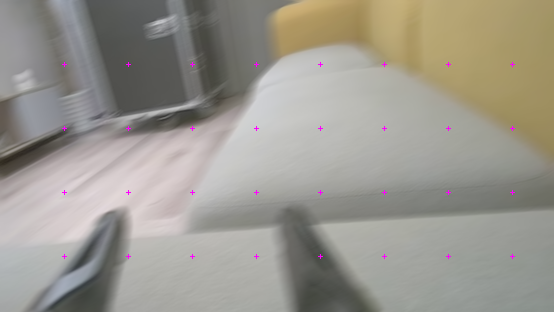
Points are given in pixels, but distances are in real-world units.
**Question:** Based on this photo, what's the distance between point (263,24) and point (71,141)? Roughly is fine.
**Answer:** 195 centimeters.

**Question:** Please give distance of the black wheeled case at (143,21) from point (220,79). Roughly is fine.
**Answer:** 99 centimeters.

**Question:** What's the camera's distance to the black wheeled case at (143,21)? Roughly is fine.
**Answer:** 247 centimeters.

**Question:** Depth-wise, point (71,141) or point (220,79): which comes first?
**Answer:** Point (71,141).

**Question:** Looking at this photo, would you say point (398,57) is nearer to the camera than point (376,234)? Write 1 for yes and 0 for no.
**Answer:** 0

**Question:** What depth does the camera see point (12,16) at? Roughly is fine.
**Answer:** 278 centimeters.

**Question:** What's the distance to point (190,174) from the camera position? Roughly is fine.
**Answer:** 175 centimeters.

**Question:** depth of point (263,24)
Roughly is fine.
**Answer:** 349 centimeters.

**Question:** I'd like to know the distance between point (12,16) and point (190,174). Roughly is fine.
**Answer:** 234 centimeters.

